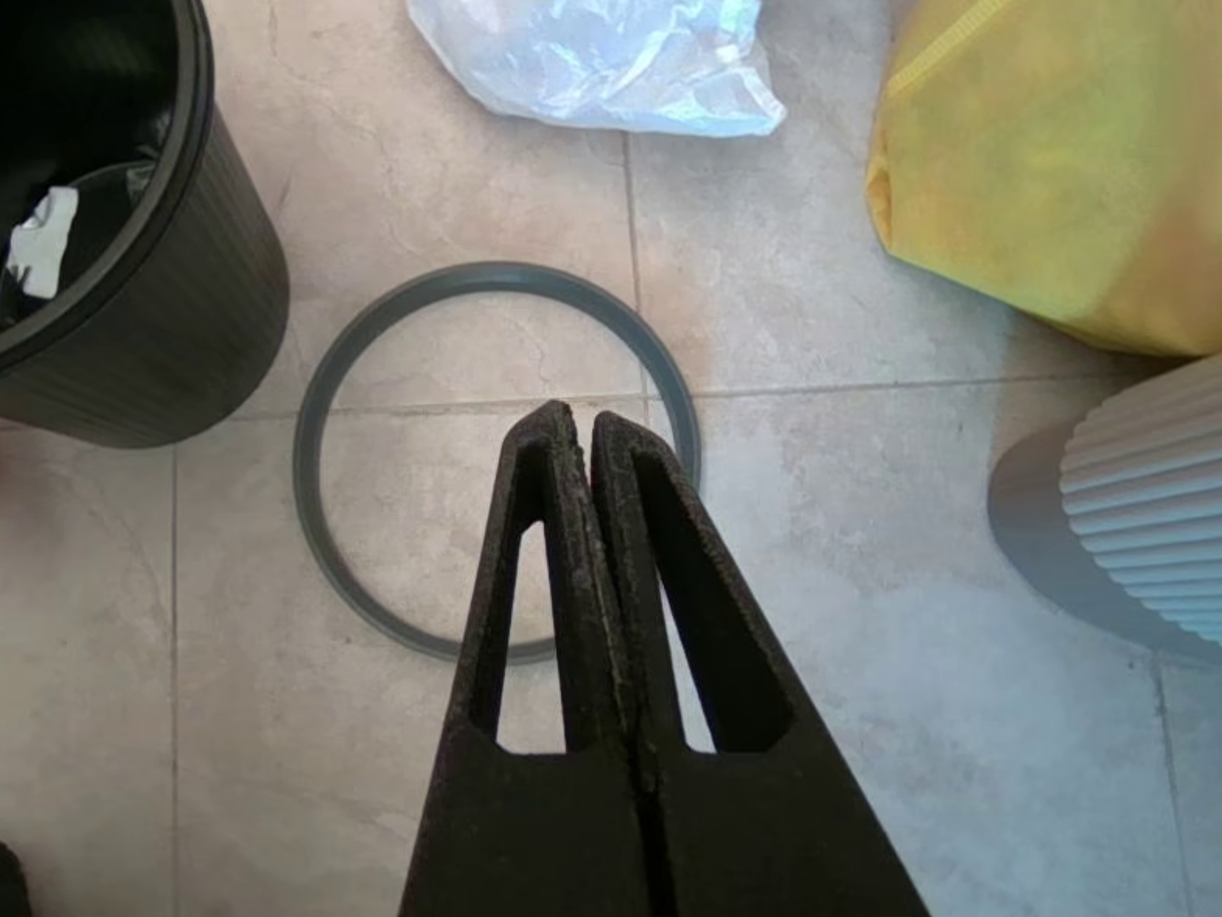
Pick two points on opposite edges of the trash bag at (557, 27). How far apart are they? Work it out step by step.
Actual size: about 20.8 cm
Opposite edges: (418, 27), (755, 27)
Size in the image = 755 - 418 = 337 px
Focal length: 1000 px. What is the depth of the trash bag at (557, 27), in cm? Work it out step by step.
Distance = focal length * actual size / size in the image = 1000 * 20.8 / 337 = 61.7 cm
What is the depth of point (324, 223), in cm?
65.8
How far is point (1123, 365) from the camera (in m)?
0.63
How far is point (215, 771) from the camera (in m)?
0.61
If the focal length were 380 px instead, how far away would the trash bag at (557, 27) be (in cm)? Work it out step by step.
Distance = focal length * actual size / size in the image = 380 * 20.8 / 337 = 23.5 cm
